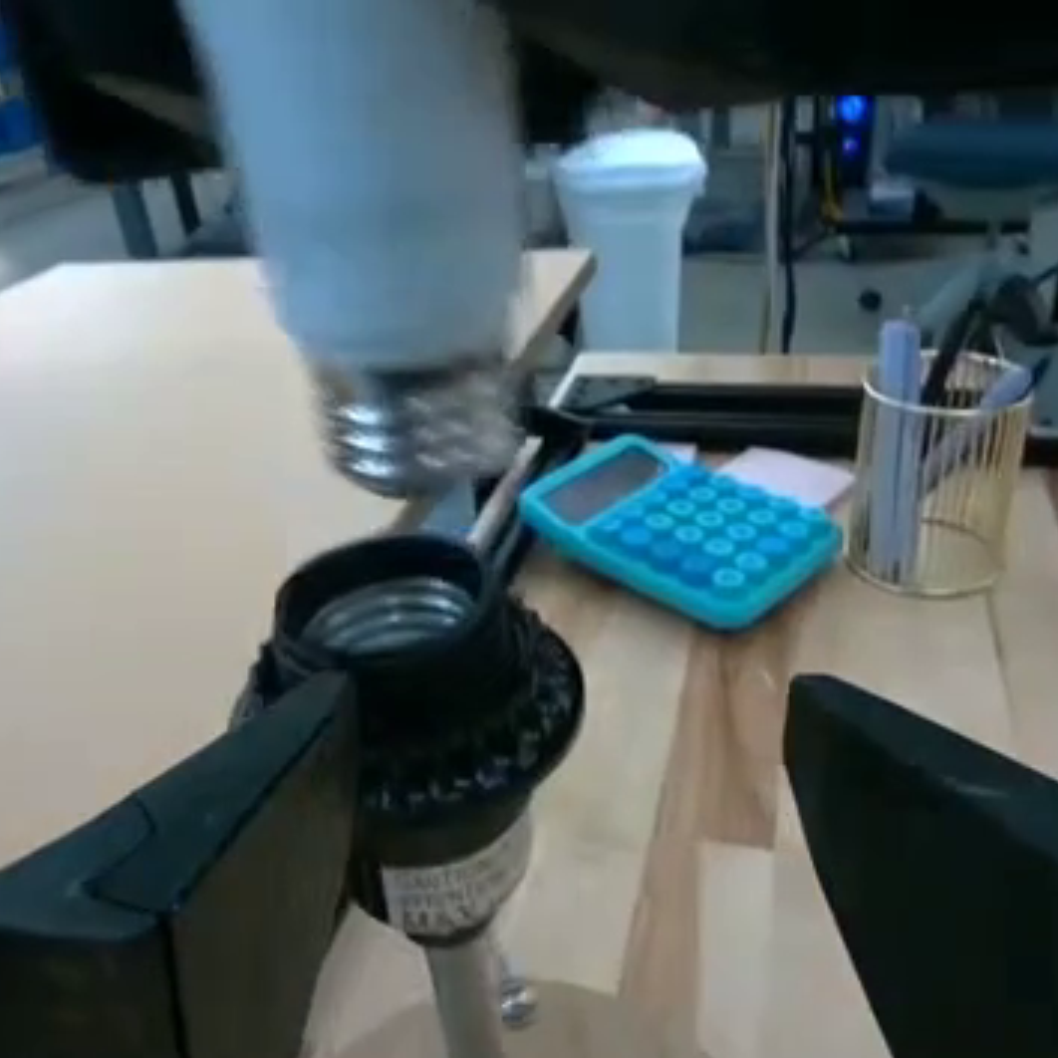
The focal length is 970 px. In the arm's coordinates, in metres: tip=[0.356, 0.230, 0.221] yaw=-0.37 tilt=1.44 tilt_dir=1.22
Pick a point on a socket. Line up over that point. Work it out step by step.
Socket: pixel (413, 664)
Where the gripper would land: below the picture
Gap right in the picture: about -0.020 m
Gap up in the picture: about 0.018 m
Picture right, in the arm's axes = (cos(yaw), sin(yaw)) = (cos(-0.37), sin(-0.37)) = (0.932, -0.362)
Picture up, in the arm's axes = (-sin(yaw), cos(yaw)) = (0.362, 0.932)
Move = gap right * picture right + gap up * picture up = -0.020 * (0.932, -0.362) + 0.018 * (0.362, 0.932) = (-0.012, 0.024) m
New position = tip + move = (0.356, 0.230) + (-0.012, 0.024) = (0.344, 0.254) m
Length of the move = sqrt((-0.012)^2 + 0.024^2) = 0.027 m
Already lined up (within 0.02 m)? 0.027 >= 0.02, so no
